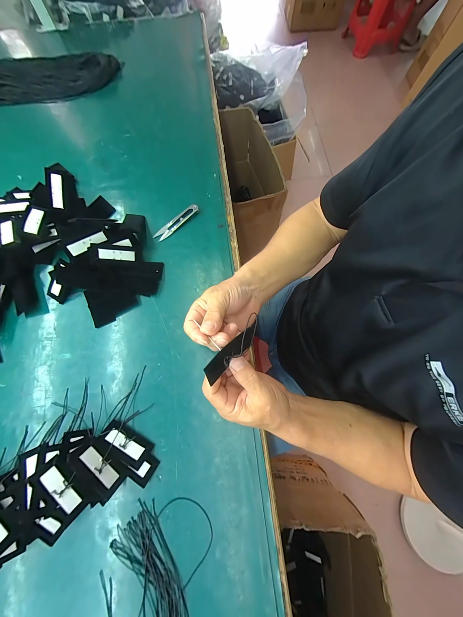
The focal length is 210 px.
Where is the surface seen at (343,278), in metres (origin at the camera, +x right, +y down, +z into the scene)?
(0.155, -0.041, 0.295)

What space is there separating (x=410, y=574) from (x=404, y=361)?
1.50 meters

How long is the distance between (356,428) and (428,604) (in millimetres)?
1396

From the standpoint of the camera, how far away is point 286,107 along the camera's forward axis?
1188 mm

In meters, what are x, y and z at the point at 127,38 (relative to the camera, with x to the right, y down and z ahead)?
(-0.305, -0.792, 0.624)

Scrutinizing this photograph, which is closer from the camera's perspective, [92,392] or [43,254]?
[92,392]

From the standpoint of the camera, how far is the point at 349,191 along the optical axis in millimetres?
289

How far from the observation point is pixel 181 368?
34.4cm

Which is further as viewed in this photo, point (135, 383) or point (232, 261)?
point (232, 261)

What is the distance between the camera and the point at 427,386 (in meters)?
0.20

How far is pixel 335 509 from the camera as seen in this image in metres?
0.57

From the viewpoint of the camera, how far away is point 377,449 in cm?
28.0

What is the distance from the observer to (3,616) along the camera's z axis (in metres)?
0.26

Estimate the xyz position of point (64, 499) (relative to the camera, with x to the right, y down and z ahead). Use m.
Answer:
(-0.198, 0.226, 0.252)

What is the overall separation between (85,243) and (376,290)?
41.8cm

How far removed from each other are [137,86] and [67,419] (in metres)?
0.73

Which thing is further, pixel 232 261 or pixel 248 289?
pixel 232 261

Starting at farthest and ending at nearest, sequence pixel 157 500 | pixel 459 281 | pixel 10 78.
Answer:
1. pixel 10 78
2. pixel 157 500
3. pixel 459 281

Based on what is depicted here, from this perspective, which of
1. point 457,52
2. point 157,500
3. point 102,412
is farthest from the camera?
point 102,412

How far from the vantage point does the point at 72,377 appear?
33.8 cm

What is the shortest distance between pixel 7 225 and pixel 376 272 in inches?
21.97

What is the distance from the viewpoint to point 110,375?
1.113ft

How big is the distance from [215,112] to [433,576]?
1.95m
